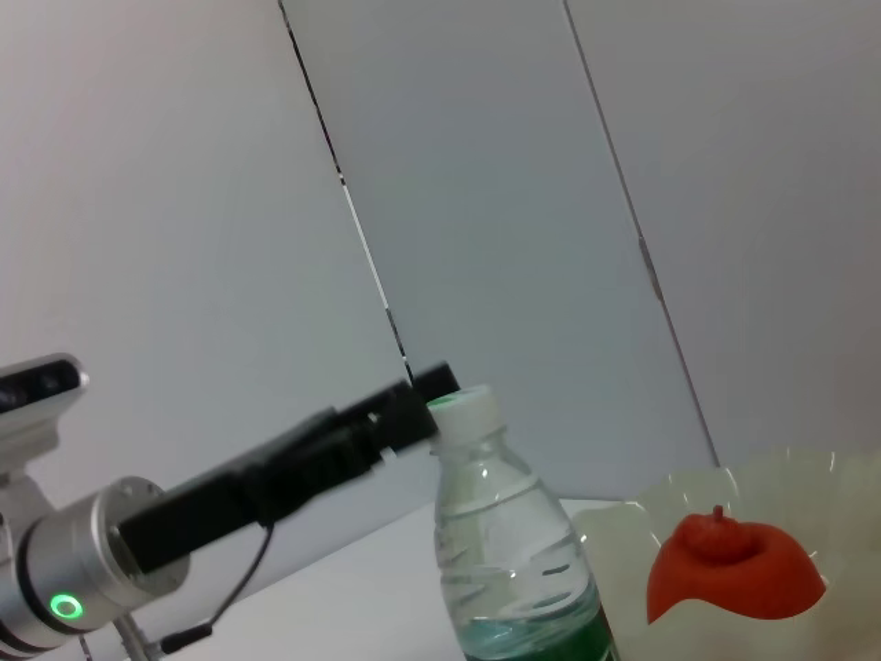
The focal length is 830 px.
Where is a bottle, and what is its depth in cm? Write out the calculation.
Pixel: (518, 585)
Opposite edges: (436, 559), (566, 516)
Apparent size = sqrt((566 - 436)^2 + (559 - 516)^2) = 137 px
True size ≈ 5.5 cm
Distance = focal length * true size / apparent size = 830 * 5.5 / 137 = 33.3 cm
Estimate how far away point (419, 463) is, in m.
0.958
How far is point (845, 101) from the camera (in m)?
0.470
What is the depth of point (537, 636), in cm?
31.2
